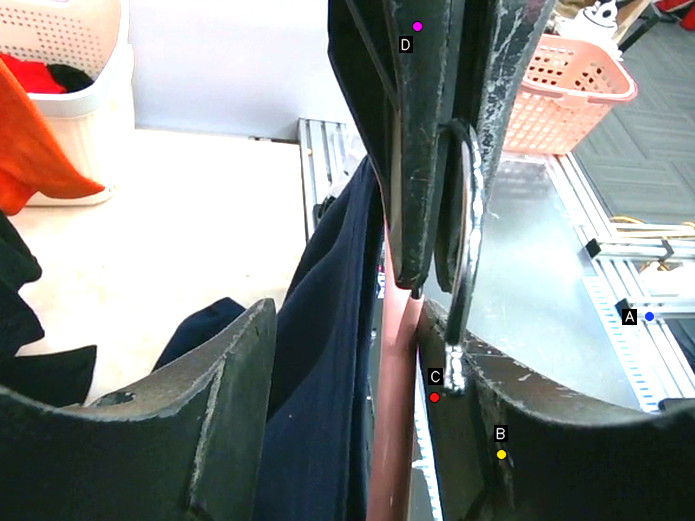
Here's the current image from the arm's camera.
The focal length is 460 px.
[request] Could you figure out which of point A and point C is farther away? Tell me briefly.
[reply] Point A.
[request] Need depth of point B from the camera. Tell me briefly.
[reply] Somewhere near 0.067 m.
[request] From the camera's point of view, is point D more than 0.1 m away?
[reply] no
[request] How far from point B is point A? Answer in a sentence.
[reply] It's about 0.854 m.
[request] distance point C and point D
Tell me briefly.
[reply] Best guess: 0.084 m.
